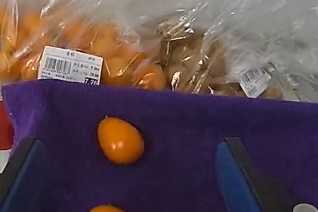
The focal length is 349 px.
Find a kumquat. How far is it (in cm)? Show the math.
Pixel: (119, 140)
Opposite edges: (100, 122), (138, 159)
Apparent size = sqrt((138 - 100)^2 + (159 - 122)^2) = 53 px
True size: about 4.1 cm
Depth = focal length * true size / apparent size = 349 * 4.1 / 53 = 27.0 cm
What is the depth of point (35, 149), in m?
0.10
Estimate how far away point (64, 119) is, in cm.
26.5
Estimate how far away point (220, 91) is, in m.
0.31
